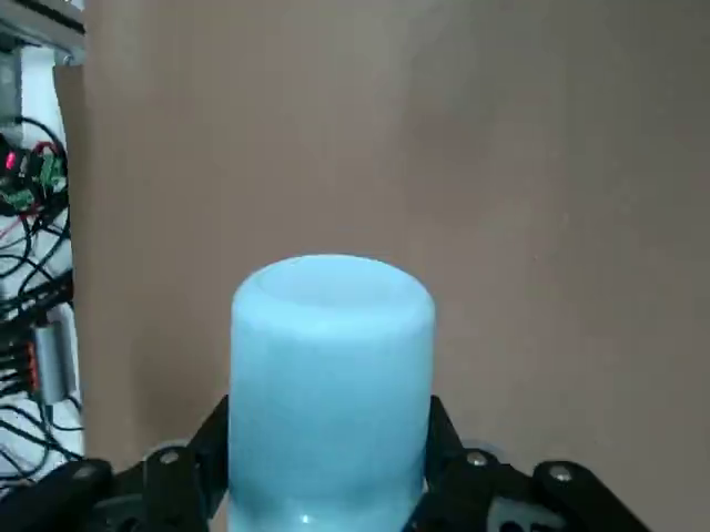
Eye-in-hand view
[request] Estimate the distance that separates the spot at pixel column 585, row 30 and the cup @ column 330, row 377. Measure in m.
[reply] 0.369m
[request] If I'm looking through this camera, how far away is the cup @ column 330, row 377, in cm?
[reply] 9.8cm
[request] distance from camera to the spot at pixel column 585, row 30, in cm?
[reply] 33.5cm
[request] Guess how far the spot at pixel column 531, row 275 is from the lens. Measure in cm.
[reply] 37.8cm
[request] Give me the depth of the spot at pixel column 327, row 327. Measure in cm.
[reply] 9.8cm
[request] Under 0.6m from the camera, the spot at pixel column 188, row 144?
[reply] yes
